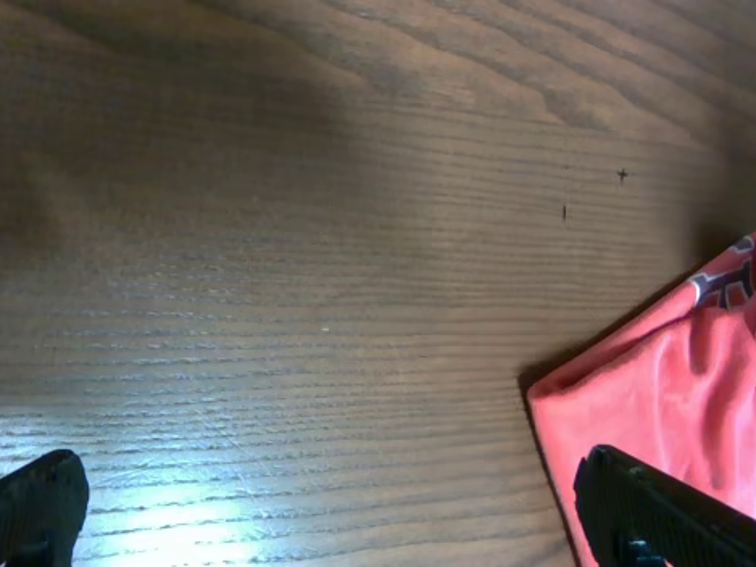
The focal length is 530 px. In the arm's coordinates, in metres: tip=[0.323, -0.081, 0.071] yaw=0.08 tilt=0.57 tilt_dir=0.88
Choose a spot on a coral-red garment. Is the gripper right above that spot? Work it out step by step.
Coral-red garment: pixel (706, 389)
Going straight down, the gripper lands at: (226, 378)
Offset right in the picture ≈ 0.222 m
Offset up in the picture ≈ -0.020 m
Picture right, in the arm's axes = (cos(yaw), sin(yaw)) = (cos(0.08), sin(0.08)) = (0.997, 0.080)
Picture up, in the arm's axes = (-sin(yaw), cos(yaw)) = (-0.080, 0.997)
Move = offset right × picture right + offset up × picture up = 0.222 × (0.997, 0.080) + (-0.020) × (-0.080, 0.997) = (0.223, -0.002) m
New position = tip + move = (0.323, -0.081) + (0.223, -0.002) = (0.546, -0.083) m
Length of the move = √(0.223² + (-0.002)²) = 0.223 m
Lined up (within 0.02 m)? 0.223 ≥ 0.02, so no
